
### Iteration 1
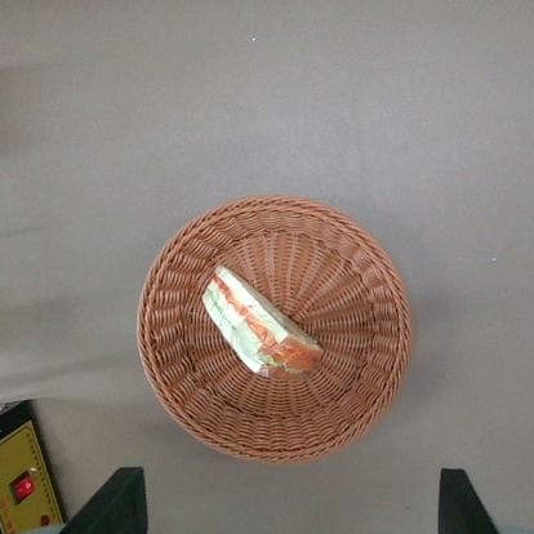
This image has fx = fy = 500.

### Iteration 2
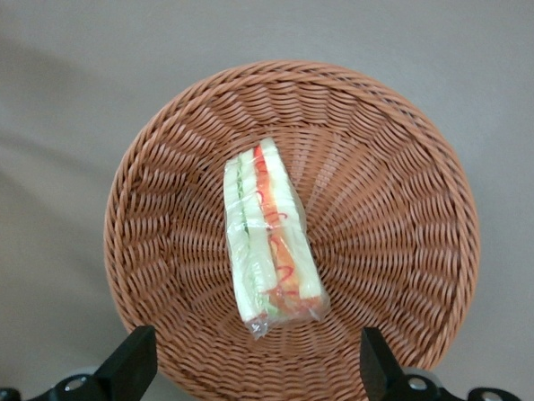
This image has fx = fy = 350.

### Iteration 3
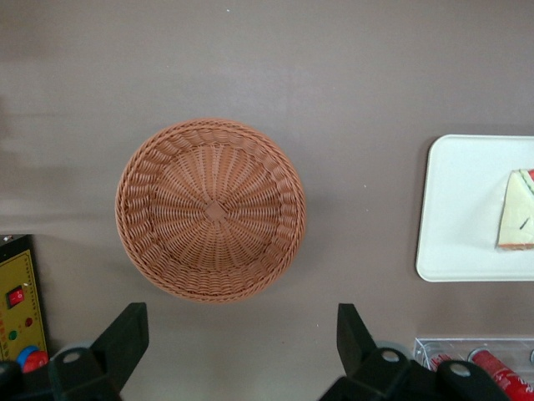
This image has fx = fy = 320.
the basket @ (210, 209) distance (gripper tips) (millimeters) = 392
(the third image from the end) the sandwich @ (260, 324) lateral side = left
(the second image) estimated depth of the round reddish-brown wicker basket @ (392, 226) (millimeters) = 302
